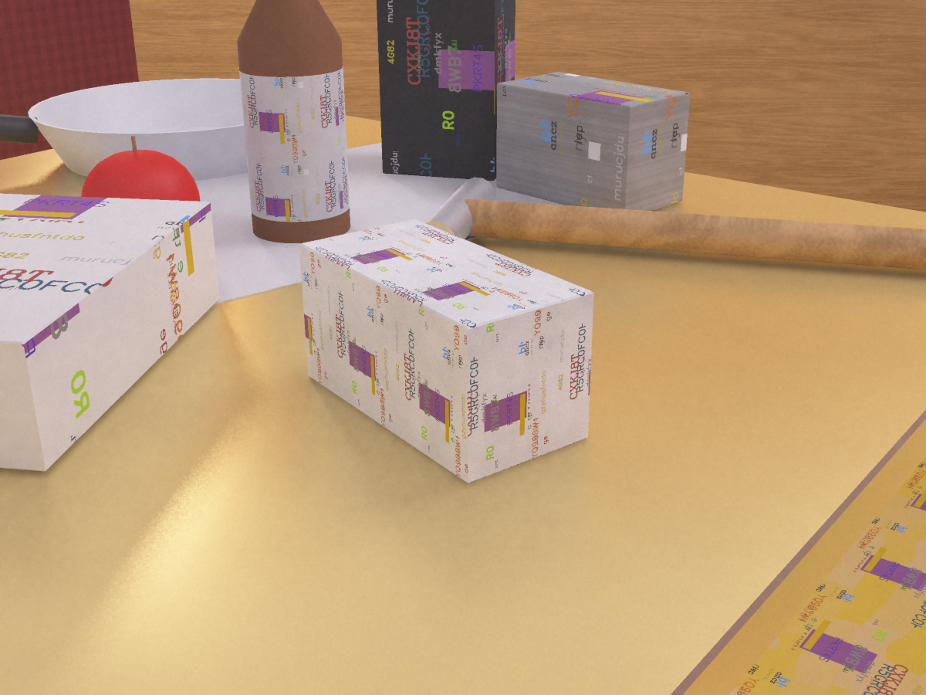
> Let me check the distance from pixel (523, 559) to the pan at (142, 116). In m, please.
0.784 metres
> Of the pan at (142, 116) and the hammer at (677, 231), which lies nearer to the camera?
the hammer
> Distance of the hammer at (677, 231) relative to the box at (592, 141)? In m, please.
0.118 metres
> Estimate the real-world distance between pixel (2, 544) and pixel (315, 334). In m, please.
0.176 metres
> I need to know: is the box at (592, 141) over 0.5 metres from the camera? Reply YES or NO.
YES
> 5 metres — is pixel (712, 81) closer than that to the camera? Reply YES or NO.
YES
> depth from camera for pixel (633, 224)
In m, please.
0.725 metres
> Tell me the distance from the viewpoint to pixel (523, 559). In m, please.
0.414 metres
